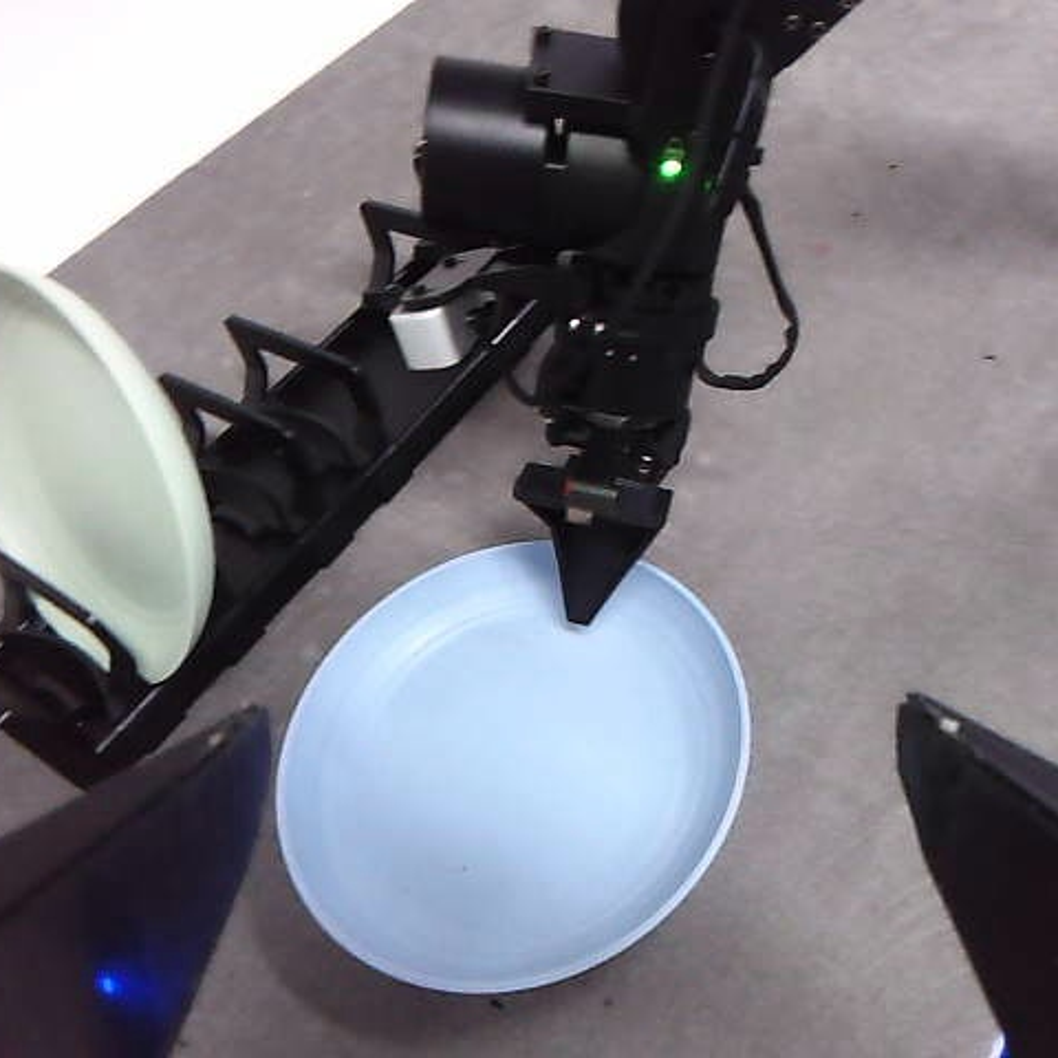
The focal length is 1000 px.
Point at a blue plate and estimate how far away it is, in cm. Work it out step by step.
Pixel: (514, 772)
Endpoints: (462, 992), (555, 575)
Apparent size = sqrt((555 - 462)^2 + (992 - 575)^2) = 427 px
True size ≈ 18.4 cm
Distance from the camera = focal length * true size / apparent size = 1000 * 18.4 / 427 = 43.1 cm
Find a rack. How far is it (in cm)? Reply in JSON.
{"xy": [283, 472], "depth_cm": 53.7}
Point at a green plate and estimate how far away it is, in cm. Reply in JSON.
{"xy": [73, 486], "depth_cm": 48.7}
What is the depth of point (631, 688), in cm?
43.7
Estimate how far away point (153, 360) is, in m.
0.664
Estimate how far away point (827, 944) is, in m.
0.363
